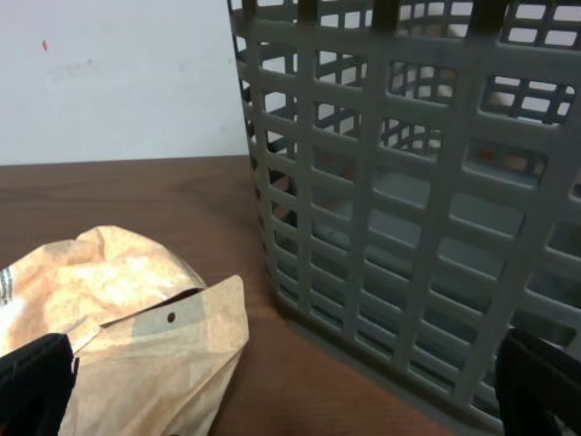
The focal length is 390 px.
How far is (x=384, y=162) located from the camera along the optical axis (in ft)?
0.595

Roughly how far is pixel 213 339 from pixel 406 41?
0.206 m

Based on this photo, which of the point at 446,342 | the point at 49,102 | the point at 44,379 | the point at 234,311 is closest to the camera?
the point at 44,379

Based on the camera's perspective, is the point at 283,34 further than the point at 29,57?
No

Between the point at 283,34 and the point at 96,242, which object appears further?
the point at 96,242

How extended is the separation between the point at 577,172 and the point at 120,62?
540 millimetres

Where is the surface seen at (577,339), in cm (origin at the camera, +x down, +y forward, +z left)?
(5.1, 17.2, -11.9)

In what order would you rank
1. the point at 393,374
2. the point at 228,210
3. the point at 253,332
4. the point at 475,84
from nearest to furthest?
the point at 475,84 → the point at 393,374 → the point at 253,332 → the point at 228,210

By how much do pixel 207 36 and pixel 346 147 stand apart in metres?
0.417

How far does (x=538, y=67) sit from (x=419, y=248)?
0.305 feet

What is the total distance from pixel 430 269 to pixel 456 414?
0.383 feet

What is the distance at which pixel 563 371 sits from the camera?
0.076 meters

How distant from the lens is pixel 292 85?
0.624 ft

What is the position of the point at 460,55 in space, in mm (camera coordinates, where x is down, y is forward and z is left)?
(-56, 140, -58)

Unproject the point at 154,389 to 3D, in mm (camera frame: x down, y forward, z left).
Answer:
(97, 216, 77)

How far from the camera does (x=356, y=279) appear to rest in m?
0.240

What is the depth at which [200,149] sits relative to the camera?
1.984ft

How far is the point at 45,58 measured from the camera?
49.9 centimetres

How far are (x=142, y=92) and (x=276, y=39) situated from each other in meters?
0.428

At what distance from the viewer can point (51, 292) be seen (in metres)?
0.275

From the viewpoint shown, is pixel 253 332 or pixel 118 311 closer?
pixel 118 311

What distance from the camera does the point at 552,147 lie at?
13.9 cm

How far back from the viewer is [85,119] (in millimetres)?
550
